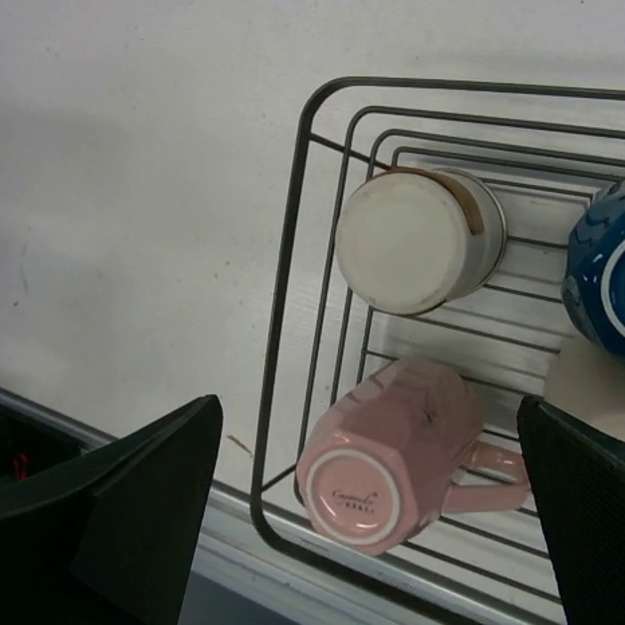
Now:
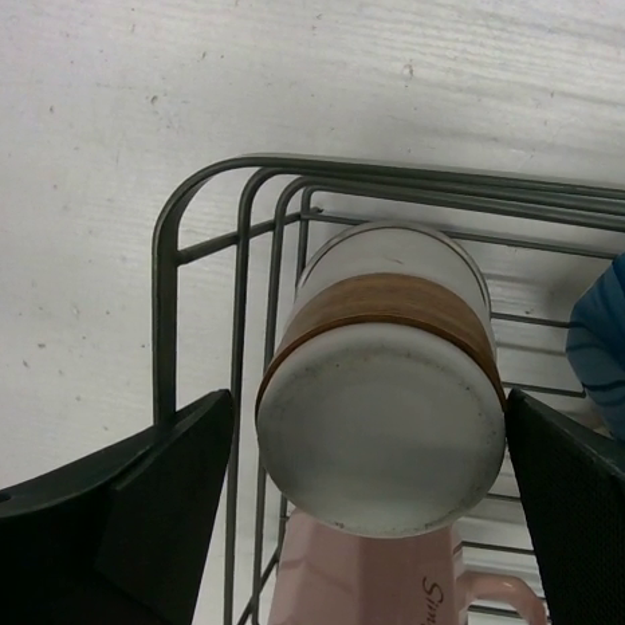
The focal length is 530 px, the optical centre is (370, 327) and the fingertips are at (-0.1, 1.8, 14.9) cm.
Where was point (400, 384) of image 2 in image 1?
[407, 202]
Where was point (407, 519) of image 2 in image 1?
[408, 293]
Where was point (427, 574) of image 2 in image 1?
[439, 398]
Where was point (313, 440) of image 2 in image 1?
[360, 239]
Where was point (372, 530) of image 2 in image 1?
[391, 304]
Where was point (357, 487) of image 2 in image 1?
[381, 271]
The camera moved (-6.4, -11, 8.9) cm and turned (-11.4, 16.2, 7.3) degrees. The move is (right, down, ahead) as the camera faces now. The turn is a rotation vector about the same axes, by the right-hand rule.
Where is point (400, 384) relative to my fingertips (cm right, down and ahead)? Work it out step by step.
Same point in image 1: (407, 202)
Lens distortion: small
Corrected for the turn = (407, 202) rotated by (11.4, -16.2, -7.3) degrees = (227, 84)
Disparity in y = 84 - 384 = -300 px
Pixels from centre = 84 - 327 = -243 px
Depth = (focal length * move down - pixels from centre * move ahead) / disparity = (530 * (-11) - (-243) * 8.9) / (-300) = (-5830 - (-2162.7)) / (-300) = -3667.3 / (-300) = 12.2 cm
Right of the camera = (x - centre x) * depth / focal length = (400 - 370) * 12.2 / 530 = 0.7 cm
Down from the camera = (y - centre y) * depth / focal length = (384 - 327) * 12.2 / 530 = 1.3 cm
From the fingertips = (right, down, depth) - fingertips = (0.7, 1.3, 12.2) - (-0.1, 1.8, 14.9) = (0.8, -0.5, -2.7) cm
Between the fingers? no
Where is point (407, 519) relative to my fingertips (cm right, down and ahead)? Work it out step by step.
Same point in image 1: (408, 293)
Lens distortion: small
Corrected for the turn = (408, 293) rotated by (11.4, -16.2, -7.3) degrees = (243, 187)
Disparity in y = 187 - 519 = -332 px
Pixels from centre = 187 - 327 = -140 px
Depth = (focal length * move down - pixels from centre * move ahead) / disparity = (530 * (-11) - (-140) * 8.9) / (-332) = (-5830 - (-1246)) / (-332) = -4584 / (-332) = 13.8 cm
Right of the camera = (x - centre x) * depth / focal length = (407 - 370) * 13.8 / 530 = 1.0 cm
Down from the camera = (y - centre y) * depth / focal length = (519 - 327) * 13.8 / 530 = 5.0 cm
From the fingertips = (right, down, depth) - fingertips = (1.0, 5.0, 13.8) - (-0.1, 1.8, 14.9) = (1.1, 3.2, -1.1) cm
Between the fingers? maybe
